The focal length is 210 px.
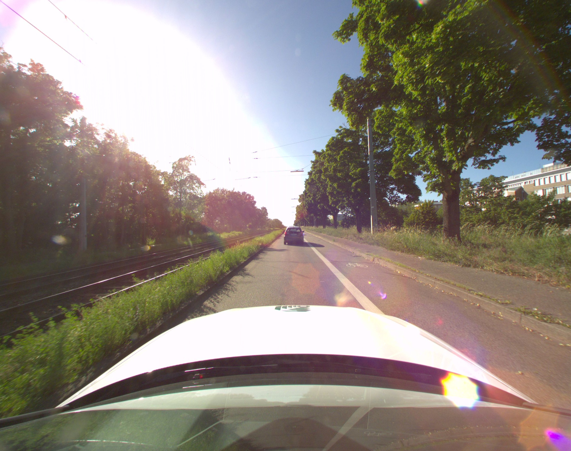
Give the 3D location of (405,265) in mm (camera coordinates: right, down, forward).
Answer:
(3870, 1362, 7135)

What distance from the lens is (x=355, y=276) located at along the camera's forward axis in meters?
6.31

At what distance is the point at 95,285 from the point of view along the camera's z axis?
6.23m

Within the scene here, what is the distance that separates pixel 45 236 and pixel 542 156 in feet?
119

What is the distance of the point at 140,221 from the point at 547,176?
11871 centimetres

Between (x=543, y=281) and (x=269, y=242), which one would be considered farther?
(x=269, y=242)

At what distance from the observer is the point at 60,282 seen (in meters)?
6.72

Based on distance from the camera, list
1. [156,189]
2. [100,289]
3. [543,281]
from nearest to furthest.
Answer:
[543,281] → [100,289] → [156,189]

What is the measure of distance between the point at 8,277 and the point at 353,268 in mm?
11874

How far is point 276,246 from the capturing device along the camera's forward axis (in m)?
16.1

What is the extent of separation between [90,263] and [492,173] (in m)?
59.1

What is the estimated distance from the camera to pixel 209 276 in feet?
17.8

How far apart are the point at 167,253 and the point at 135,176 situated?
12006mm

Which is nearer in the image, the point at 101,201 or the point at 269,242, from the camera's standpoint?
the point at 269,242

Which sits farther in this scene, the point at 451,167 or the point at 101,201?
the point at 101,201

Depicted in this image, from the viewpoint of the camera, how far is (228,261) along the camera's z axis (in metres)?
7.46

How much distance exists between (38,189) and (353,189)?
2356 centimetres

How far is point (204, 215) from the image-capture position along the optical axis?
6299 cm

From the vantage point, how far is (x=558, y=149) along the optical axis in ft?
26.8

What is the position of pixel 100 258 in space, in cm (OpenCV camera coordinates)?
(-966, 171, 1092)

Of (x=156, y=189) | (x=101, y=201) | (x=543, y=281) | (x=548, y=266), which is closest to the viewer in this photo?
(x=543, y=281)

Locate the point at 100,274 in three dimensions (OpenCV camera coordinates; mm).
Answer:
(-7149, 1865, 8079)

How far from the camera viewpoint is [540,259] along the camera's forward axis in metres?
5.59
